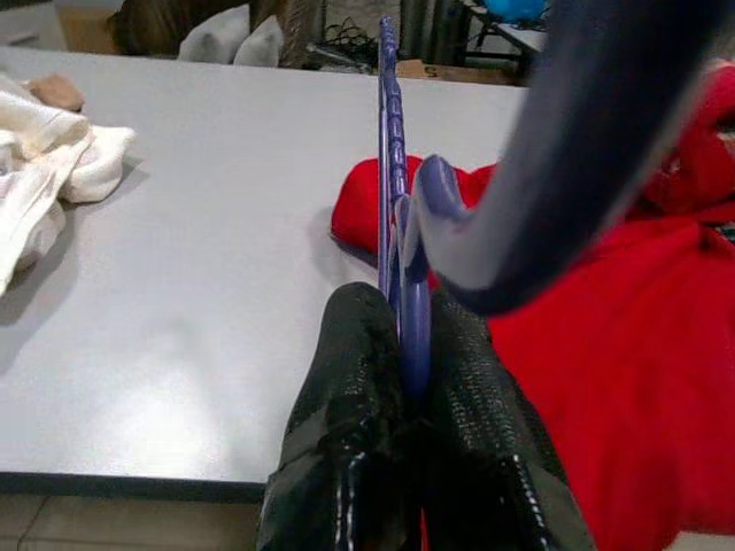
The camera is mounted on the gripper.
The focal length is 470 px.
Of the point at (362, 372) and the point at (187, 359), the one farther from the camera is the point at (187, 359).
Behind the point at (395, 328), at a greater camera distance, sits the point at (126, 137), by 301 millimetres.
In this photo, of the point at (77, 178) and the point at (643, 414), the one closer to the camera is the point at (643, 414).
